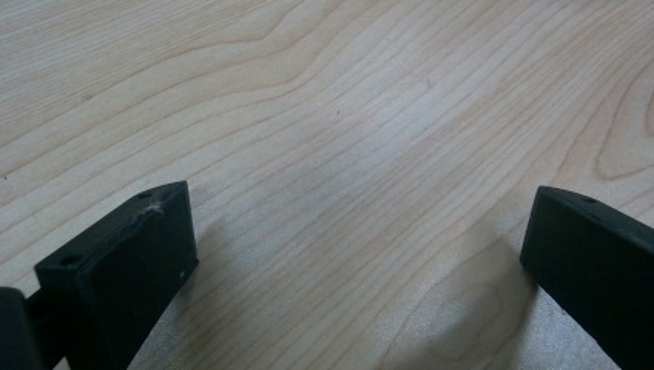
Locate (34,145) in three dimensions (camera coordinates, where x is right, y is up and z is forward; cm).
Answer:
(-10.0, 1.4, 11.3)

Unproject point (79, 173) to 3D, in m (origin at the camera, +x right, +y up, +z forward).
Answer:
(-0.081, 0.004, 0.109)

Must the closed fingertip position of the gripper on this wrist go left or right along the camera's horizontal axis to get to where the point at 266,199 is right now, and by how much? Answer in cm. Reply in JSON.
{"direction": "left", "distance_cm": 2.9}

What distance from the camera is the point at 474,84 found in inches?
4.87

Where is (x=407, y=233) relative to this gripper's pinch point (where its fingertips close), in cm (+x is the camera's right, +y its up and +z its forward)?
(1.5, -0.7, -1.3)

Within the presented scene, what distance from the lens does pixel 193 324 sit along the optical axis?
0.090m

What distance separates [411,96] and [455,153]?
0.088 ft

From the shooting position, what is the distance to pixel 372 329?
0.090 m

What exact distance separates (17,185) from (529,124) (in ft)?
0.565

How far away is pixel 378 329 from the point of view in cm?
9.0

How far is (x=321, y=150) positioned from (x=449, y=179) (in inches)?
1.68

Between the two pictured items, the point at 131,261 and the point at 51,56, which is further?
the point at 51,56

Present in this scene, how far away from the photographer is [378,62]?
12.8cm

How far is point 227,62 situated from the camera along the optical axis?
128 millimetres

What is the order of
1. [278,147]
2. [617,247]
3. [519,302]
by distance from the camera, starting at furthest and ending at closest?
1. [278,147]
2. [519,302]
3. [617,247]

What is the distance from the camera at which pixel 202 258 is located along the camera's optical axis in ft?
0.320

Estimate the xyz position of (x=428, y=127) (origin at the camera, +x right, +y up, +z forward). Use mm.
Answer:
(35, 20, 116)

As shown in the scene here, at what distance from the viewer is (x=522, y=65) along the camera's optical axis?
127mm

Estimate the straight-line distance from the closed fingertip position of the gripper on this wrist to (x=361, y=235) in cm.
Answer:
1.5

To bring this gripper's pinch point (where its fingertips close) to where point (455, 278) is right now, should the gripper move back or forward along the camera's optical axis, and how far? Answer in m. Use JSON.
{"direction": "back", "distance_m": 0.018}

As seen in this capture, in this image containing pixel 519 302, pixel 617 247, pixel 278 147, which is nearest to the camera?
pixel 617 247

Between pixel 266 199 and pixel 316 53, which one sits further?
pixel 316 53

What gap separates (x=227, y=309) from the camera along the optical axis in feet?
0.302

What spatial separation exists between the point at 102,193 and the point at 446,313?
0.362ft

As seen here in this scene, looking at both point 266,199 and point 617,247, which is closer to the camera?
point 617,247

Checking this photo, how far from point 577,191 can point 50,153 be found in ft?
0.570

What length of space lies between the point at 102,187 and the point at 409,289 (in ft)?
0.329
